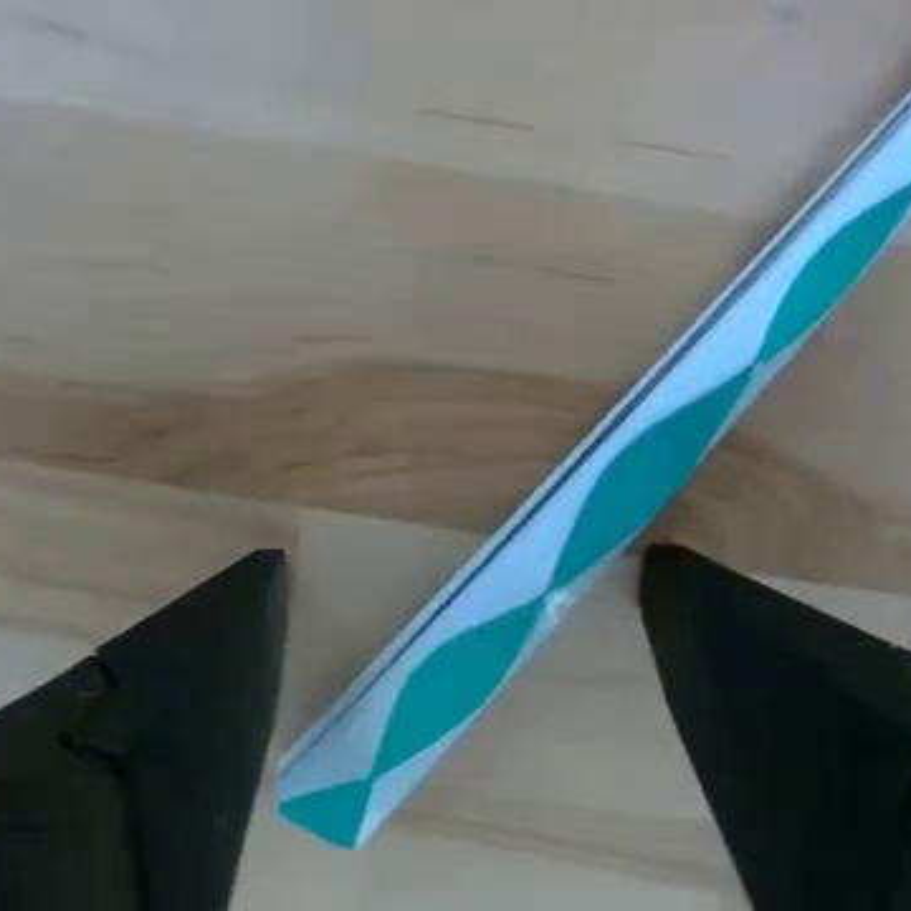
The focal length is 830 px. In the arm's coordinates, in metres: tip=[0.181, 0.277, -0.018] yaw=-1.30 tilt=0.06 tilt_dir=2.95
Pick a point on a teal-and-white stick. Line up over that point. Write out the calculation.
Teal-and-white stick: pixel (669, 469)
Spot straight below the gripper: (487, 590)
Gap right in the image ≈ 0.016 m
Gap up in the image ≈ 0.027 m
Image right, in the arm's axes = (cos(yaw), sin(yaw)) = (cos(-1.30), sin(-1.30)) = (0.267, -0.964)
Image up, in the arm's axes = (-sin(yaw), cos(yaw)) = (0.964, 0.267)
Move = gap right · image right + gap up · image up = 0.016 · (0.267, -0.964) + 0.027 · (0.964, 0.267) = (0.030, -0.008) m
New position = tip + move = (0.181, 0.277) + (0.030, -0.008) = (0.211, 0.269) m
Length of the move = √(0.030² + (-0.008)²) = 0.031 m
Lined up already (within 0.02 m)? 0.031 ≥ 0.02, so no
